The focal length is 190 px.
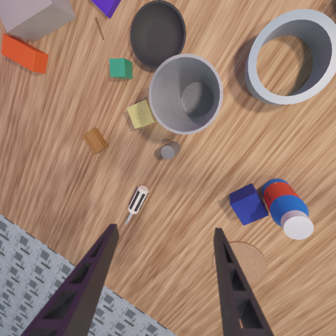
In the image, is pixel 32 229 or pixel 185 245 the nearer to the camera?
pixel 185 245

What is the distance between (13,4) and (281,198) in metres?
0.446

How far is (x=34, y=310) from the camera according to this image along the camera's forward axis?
2.035m

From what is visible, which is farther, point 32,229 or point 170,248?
point 32,229

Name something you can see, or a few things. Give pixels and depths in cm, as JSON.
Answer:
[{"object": "block", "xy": [142, 114], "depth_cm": 28.7}, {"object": "cup", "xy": [186, 94], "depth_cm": 29.0}, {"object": "cylinder", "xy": [170, 149], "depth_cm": 28.5}, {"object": "bottle", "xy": [287, 209], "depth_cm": 21.7}, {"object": "cube", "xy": [248, 204], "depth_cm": 27.4}, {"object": "screwdriver", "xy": [137, 201], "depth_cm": 35.1}]

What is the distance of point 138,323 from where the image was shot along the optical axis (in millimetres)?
1661

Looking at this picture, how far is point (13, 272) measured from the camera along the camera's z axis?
1.936 meters

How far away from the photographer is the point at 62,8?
28.5 cm

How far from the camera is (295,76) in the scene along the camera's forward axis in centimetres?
24.5

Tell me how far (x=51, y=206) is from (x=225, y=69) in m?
0.443

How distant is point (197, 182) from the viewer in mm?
331

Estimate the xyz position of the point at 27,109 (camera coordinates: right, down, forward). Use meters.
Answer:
(-0.265, -0.111, 0.387)

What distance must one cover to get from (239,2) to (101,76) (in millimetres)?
225

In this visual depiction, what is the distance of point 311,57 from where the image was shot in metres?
0.235

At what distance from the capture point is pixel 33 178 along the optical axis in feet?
1.429

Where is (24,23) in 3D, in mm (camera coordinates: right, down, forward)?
(-202, -206, 292)

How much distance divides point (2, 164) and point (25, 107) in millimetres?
155
